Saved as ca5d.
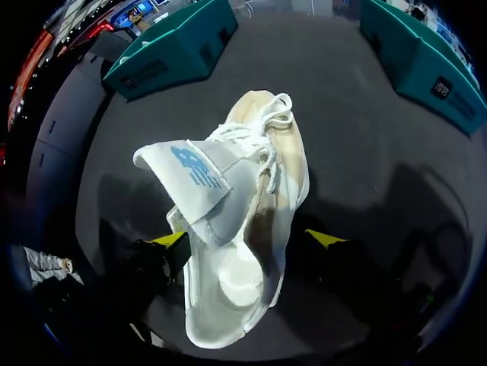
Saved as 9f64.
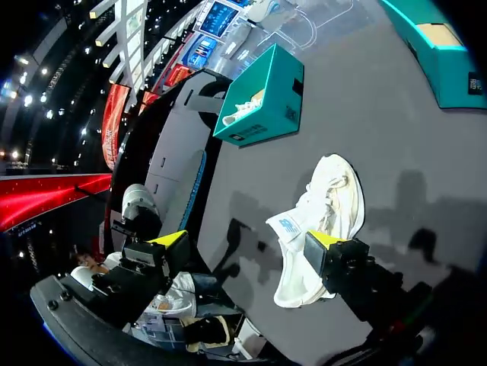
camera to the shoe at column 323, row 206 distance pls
0.219 m or so.

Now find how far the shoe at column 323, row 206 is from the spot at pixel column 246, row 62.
Approximately 4.591 m.

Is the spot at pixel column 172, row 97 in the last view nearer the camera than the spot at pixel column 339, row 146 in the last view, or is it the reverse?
The spot at pixel column 339, row 146 in the last view is closer to the camera.

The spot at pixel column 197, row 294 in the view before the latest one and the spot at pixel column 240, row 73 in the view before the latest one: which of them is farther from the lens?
The spot at pixel column 240, row 73 in the view before the latest one lies farther out.

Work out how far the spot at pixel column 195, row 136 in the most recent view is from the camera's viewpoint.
It's 2.490 m away.

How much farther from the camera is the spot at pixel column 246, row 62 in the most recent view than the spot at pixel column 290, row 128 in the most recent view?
It's 3.171 m deeper.

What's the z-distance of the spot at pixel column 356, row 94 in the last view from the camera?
Estimated at 0.285 m.

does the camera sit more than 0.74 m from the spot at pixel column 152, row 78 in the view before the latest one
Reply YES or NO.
NO

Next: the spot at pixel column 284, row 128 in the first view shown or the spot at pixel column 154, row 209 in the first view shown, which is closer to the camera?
It looks like the spot at pixel column 284, row 128 in the first view shown is nearer.

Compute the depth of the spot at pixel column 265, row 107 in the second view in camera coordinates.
I'd estimate 0.379 m.

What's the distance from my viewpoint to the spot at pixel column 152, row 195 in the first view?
Depth: 0.263 m.

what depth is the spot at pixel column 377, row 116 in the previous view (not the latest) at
It's about 0.183 m away.

